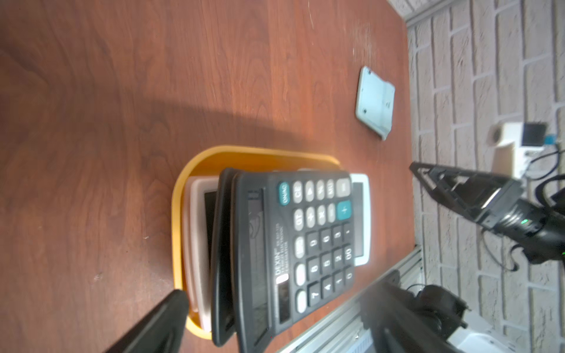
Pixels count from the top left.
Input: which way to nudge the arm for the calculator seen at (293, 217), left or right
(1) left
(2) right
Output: 2
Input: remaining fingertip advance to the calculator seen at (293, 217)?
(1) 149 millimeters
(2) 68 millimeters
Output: 2
